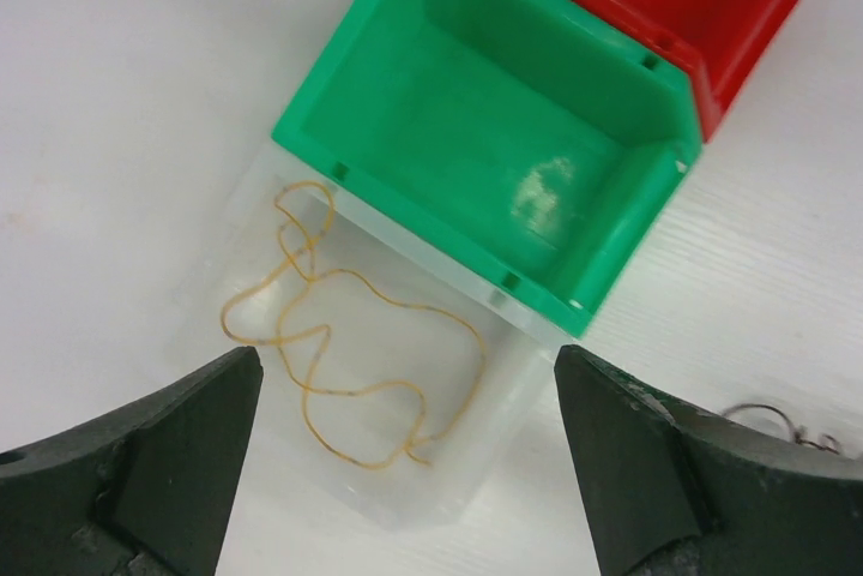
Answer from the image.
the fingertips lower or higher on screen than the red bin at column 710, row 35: lower
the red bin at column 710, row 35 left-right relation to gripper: right
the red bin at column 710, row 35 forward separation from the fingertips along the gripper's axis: 8 in
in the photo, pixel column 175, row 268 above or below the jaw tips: above
